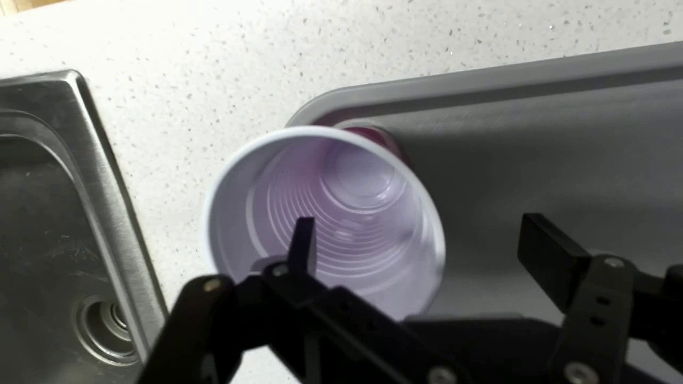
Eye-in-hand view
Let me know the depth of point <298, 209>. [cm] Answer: 22.6
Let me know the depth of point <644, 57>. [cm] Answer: 20.8
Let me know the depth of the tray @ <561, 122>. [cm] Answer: 22.5
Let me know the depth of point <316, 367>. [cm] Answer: 10.1
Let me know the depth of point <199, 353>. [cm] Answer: 8.5
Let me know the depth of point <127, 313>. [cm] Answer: 33.1
